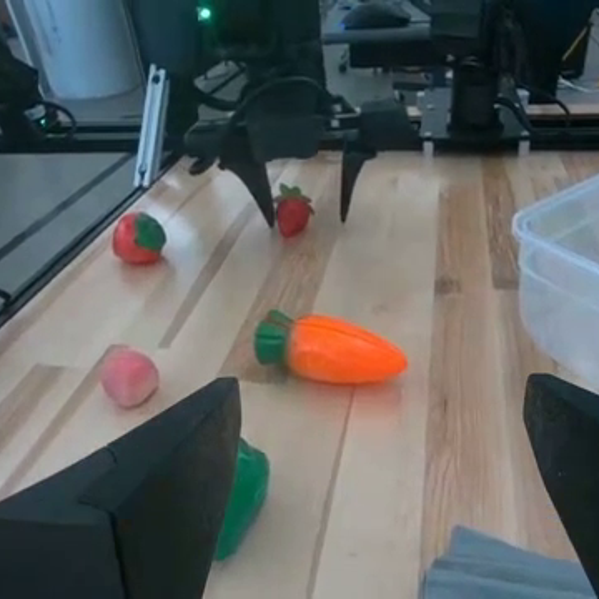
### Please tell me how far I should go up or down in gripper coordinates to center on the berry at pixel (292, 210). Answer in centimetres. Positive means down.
3.8

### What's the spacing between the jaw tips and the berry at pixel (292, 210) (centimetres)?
38.6

